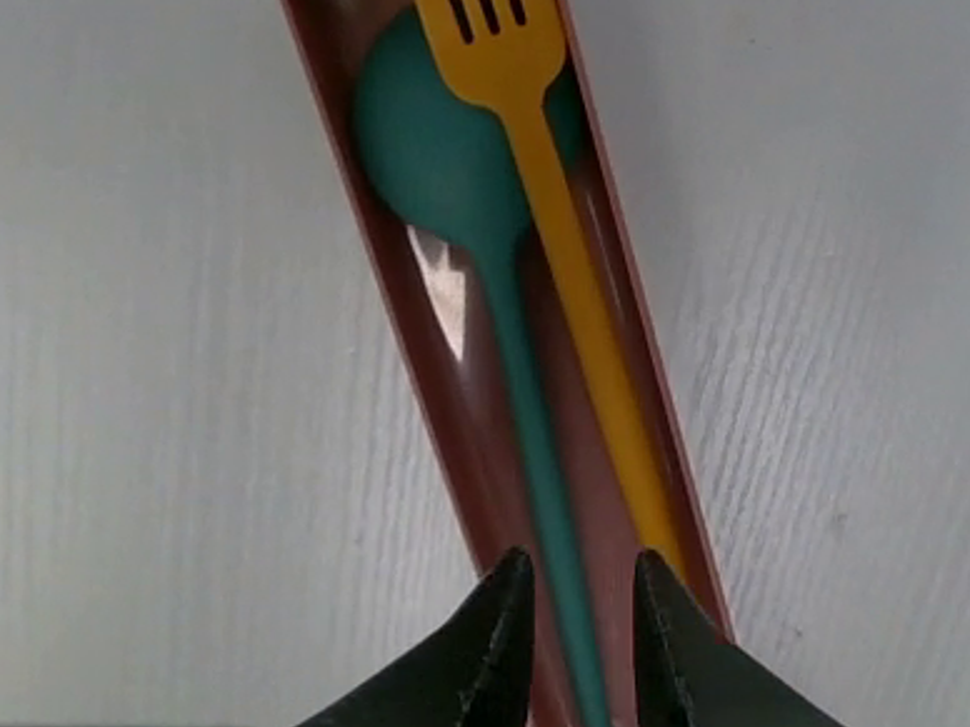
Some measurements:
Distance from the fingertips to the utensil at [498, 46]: 9 cm.
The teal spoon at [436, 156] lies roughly 8 cm from the fingertips.
